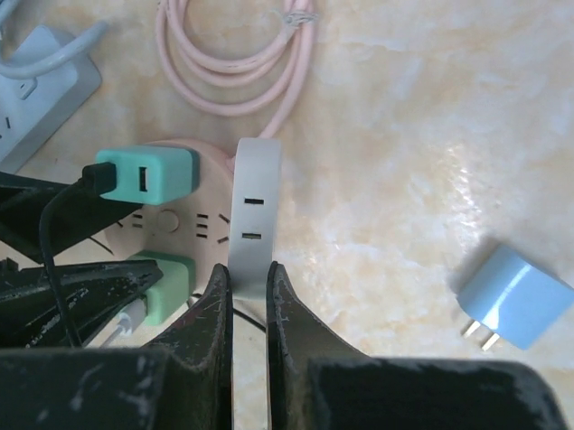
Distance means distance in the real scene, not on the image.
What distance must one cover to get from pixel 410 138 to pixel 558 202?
88mm

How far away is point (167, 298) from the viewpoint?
0.216 meters

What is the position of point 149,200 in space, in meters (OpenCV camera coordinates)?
(-0.069, -0.007, 0.193)

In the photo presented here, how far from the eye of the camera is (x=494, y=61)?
21.7 centimetres

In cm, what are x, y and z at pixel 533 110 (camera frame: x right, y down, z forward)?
(13.4, -5.7, 21.8)

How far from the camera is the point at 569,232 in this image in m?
0.227

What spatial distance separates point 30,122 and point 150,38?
0.324 feet

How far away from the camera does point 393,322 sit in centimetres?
25.9

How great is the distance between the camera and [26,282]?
15.8cm

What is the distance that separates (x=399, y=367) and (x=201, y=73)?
24.6 centimetres

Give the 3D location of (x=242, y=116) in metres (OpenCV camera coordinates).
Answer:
(-0.029, -0.064, 0.251)

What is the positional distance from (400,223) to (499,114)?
0.081m

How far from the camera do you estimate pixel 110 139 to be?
0.273 metres

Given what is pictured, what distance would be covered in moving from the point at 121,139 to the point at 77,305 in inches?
5.32

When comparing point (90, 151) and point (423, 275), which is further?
point (90, 151)

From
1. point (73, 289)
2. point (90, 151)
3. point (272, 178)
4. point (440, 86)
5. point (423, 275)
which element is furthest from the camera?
point (90, 151)

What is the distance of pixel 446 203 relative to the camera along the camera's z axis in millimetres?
237

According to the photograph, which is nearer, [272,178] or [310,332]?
[310,332]

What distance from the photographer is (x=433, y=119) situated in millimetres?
229

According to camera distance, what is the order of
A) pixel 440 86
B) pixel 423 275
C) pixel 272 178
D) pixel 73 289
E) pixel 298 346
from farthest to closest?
1. pixel 423 275
2. pixel 440 86
3. pixel 73 289
4. pixel 272 178
5. pixel 298 346

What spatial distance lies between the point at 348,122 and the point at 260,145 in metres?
0.112

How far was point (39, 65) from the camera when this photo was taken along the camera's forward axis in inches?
8.30

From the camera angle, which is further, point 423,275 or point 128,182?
point 423,275
